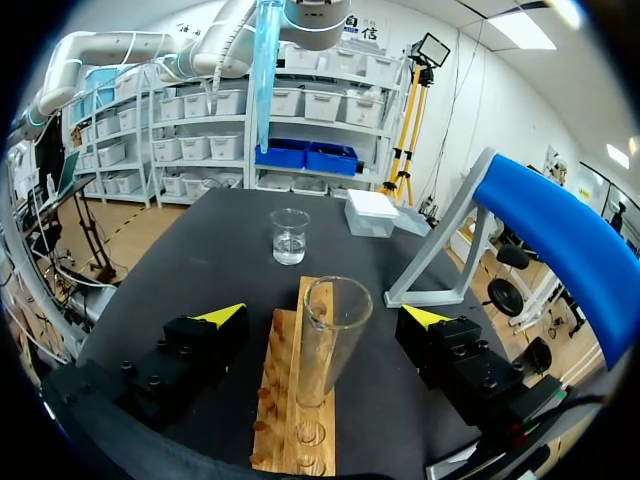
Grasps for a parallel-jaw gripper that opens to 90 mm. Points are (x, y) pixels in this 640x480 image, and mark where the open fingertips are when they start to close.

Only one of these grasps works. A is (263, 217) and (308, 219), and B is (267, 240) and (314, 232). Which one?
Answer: B

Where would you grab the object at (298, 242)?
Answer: [[264, 232], [313, 234]]

